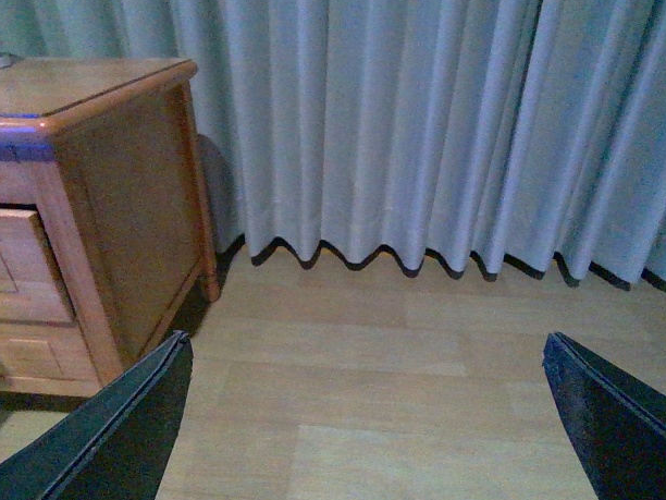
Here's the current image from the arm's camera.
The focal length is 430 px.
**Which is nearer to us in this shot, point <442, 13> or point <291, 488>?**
Looking at point <442, 13> and point <291, 488>, what sits nearer the lens is point <291, 488>.

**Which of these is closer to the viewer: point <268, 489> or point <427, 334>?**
Between point <427, 334> and point <268, 489>, the nearer to the camera turns out to be point <268, 489>.

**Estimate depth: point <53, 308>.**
By my estimate, point <53, 308> is 0.528 m from the camera.

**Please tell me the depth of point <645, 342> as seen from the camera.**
The z-distance from the camera to point <645, 342> is 0.906 m.

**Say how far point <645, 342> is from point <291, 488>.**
Straight-line distance, point <645, 342> to point <291, 488>: 0.787 m.

